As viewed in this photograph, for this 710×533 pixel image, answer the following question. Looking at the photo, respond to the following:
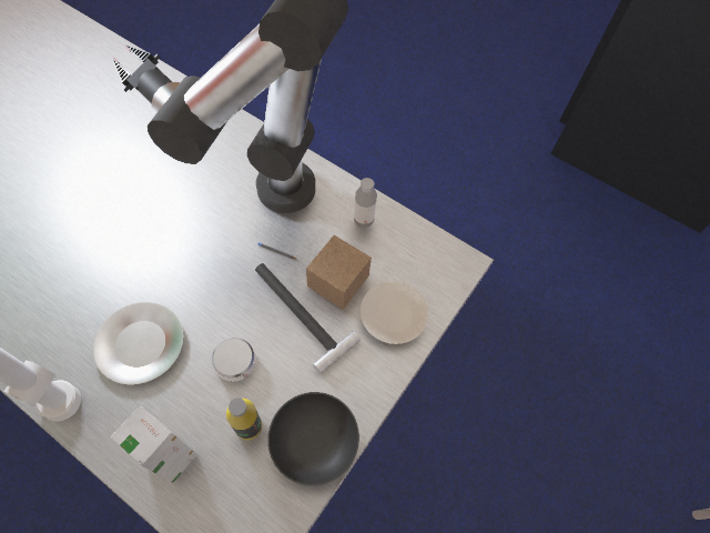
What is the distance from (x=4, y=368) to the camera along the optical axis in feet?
2.88

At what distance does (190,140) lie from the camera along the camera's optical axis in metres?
0.98

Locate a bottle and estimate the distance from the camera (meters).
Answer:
(244, 419), 0.970 meters

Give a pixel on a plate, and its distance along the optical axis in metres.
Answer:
(138, 343), 1.153 metres

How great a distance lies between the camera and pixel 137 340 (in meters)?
1.16

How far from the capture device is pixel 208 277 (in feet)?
4.06

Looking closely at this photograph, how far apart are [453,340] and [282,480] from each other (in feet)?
3.82

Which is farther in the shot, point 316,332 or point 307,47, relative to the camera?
point 316,332

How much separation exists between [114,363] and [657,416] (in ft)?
5.95

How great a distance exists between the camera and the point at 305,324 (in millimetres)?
1173

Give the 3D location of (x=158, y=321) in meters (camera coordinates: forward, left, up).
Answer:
(1.175, 0.418, -0.117)

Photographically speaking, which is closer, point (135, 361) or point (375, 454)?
point (135, 361)

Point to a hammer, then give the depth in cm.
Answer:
[310,323], 116.8 cm

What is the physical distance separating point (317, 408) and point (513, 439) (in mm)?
1081

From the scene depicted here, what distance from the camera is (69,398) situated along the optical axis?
41.85 inches

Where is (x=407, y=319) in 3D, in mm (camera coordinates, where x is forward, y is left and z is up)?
(1204, -115, -115)

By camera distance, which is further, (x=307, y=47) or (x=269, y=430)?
(x=269, y=430)

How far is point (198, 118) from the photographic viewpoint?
0.98 metres

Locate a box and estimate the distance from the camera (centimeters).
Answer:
[338, 271], 116.1 centimeters

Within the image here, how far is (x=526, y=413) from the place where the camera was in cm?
196.0

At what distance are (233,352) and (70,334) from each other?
1.164 ft
